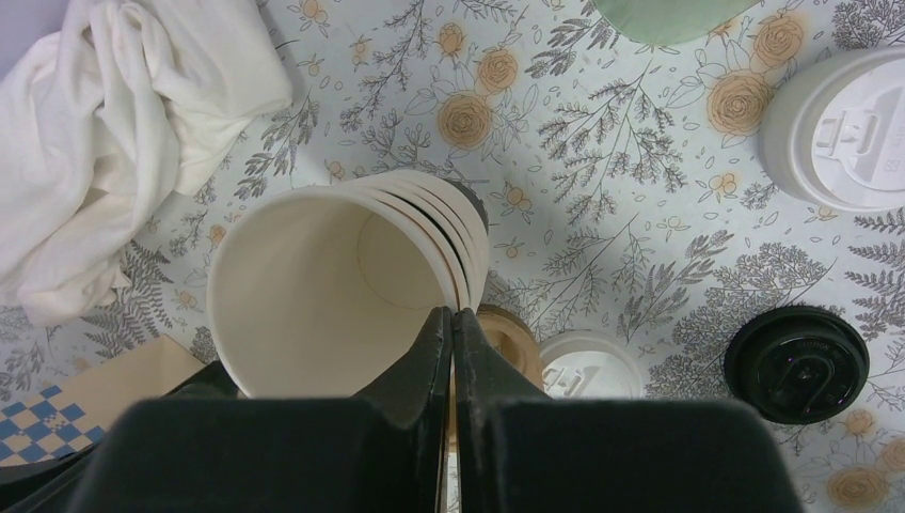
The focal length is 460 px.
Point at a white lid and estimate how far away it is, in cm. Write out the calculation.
Location: (859, 133)
Edges: (858, 77), (858, 205)
Span in the image = 205 - 77 = 128 px
True span ≈ 7.0 cm
Depth = focal length × true span / span in the image = 460 × 7.0 / 128 = 25.2 cm
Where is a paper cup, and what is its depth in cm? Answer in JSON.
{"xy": [331, 280], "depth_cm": 21.0}
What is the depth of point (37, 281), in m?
0.38
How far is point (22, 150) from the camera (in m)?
0.34
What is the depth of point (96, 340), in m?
0.45
